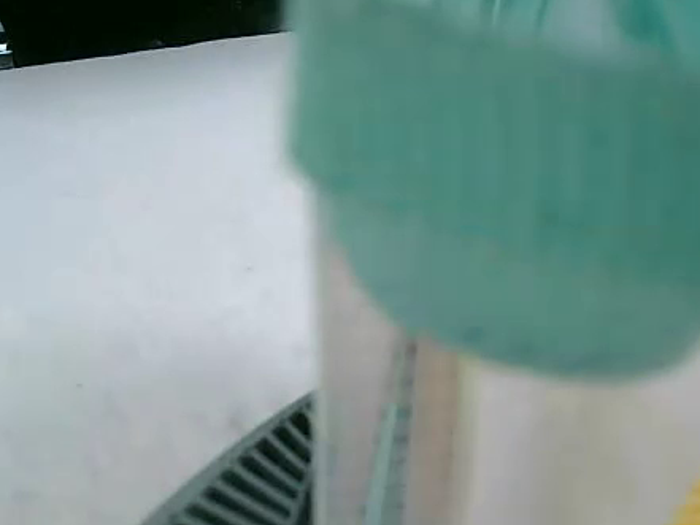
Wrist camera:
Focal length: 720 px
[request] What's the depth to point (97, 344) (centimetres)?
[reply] 29.4 centimetres
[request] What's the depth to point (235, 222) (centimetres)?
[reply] 34.3 centimetres
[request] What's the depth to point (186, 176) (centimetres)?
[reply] 36.8 centimetres
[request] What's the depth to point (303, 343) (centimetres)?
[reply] 29.1 centimetres
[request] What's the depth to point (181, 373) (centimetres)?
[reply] 28.3 centimetres
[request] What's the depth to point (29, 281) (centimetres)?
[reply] 31.9 centimetres
